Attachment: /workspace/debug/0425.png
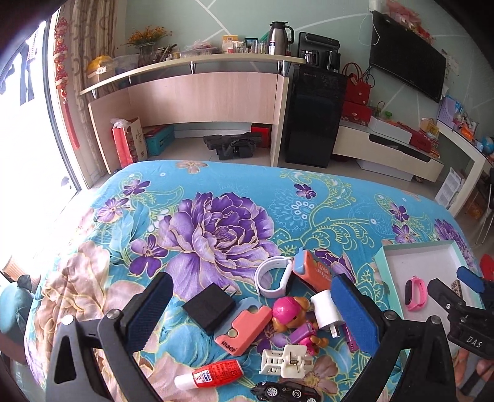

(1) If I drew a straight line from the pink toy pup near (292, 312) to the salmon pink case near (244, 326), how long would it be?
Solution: 5.4 centimetres
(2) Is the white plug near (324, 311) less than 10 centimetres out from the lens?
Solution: No
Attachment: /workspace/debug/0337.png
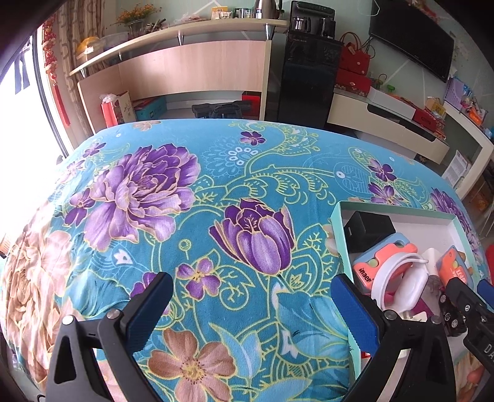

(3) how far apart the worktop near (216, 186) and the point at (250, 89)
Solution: 124.8 centimetres
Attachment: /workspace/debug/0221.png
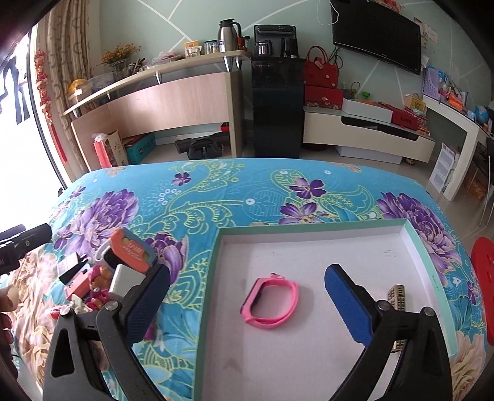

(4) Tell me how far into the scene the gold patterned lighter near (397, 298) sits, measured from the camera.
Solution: 14.6 centimetres
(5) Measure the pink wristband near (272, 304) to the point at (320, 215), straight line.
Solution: 16.1 centimetres
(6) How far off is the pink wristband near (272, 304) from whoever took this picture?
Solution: 18.8 centimetres
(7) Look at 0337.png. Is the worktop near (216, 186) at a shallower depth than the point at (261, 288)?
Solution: No
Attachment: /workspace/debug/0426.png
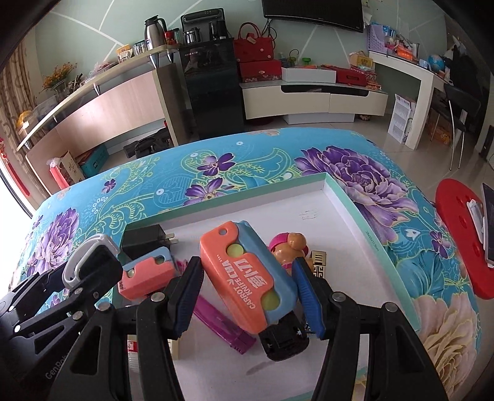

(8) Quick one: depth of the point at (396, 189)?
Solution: 23.9 centimetres
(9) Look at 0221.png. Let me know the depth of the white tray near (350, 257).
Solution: 22.0 centimetres
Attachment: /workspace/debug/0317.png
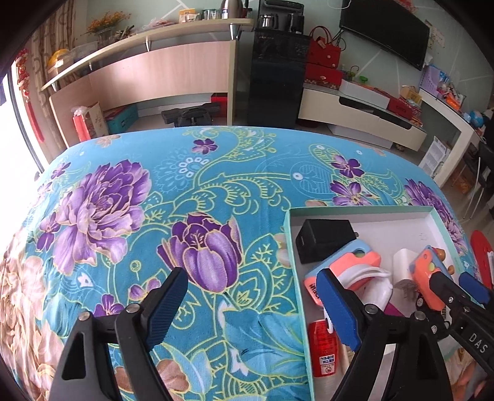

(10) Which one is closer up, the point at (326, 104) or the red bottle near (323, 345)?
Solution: The red bottle near (323, 345)
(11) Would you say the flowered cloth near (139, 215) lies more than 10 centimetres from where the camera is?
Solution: Yes
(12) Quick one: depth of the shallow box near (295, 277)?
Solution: 15.3 centimetres
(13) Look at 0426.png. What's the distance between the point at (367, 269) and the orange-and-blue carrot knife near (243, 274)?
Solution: 15.7 centimetres
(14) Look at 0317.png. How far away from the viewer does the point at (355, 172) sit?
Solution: 28.7 centimetres
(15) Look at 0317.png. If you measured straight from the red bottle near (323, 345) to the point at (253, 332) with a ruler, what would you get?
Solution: 6.2 centimetres
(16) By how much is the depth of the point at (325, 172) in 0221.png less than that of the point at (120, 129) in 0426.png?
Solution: 81.1 centimetres
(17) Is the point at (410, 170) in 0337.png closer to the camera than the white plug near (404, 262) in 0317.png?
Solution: No
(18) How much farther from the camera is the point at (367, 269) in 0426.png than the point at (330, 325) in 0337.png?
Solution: 2.9 centimetres
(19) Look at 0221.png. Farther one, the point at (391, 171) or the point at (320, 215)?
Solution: The point at (391, 171)
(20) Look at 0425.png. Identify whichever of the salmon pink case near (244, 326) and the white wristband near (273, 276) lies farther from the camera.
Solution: The white wristband
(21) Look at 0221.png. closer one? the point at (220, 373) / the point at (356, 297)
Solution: The point at (356, 297)
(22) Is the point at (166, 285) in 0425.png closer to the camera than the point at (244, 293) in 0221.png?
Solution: Yes
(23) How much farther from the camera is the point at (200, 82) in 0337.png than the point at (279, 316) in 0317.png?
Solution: 93.6 centimetres
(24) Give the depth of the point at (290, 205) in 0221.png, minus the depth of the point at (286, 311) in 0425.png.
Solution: 11.9 centimetres
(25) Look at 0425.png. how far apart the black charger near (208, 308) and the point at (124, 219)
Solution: 24.0 centimetres
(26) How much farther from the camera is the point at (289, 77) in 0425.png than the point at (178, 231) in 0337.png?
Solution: 85.8 centimetres
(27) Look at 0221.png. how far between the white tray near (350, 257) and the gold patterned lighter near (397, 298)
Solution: 8.9 centimetres
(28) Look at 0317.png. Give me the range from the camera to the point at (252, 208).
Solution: 23.0 centimetres
